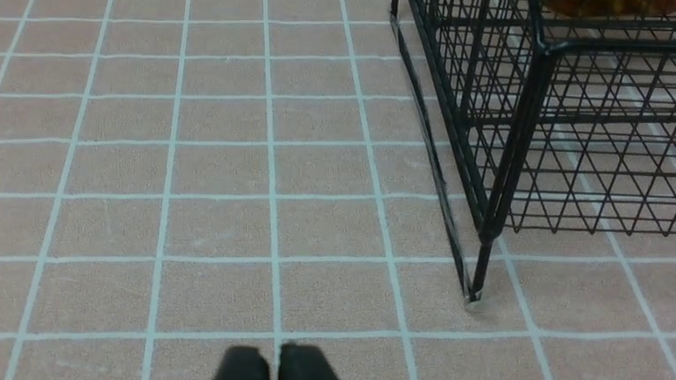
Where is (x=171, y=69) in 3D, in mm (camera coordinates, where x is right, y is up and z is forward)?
(-93, 68, 438)

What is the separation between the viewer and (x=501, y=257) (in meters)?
0.351

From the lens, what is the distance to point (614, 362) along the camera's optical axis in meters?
0.314

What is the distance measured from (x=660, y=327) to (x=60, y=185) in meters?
0.264

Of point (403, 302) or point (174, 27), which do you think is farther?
point (174, 27)

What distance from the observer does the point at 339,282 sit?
1.079ft

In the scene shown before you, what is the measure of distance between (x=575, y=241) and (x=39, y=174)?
24.7 centimetres

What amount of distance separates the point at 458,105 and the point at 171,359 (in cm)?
17.0

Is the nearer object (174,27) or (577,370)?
(577,370)

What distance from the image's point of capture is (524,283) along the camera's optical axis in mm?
341

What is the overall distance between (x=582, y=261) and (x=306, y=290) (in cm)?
12.3

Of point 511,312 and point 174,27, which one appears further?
point 174,27

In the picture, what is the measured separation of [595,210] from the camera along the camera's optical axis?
381 mm

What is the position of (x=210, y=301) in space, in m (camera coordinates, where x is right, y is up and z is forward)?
(-0.051, -0.045, 0.313)

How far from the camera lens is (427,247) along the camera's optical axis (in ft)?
1.152

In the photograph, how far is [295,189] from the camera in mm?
371

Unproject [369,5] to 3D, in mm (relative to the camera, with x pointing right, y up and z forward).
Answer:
(20, 119, 516)

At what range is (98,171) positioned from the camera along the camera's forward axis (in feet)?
1.202

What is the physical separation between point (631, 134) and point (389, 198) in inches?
4.88

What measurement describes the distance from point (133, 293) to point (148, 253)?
0.92 inches

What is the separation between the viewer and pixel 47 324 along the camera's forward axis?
0.295 m
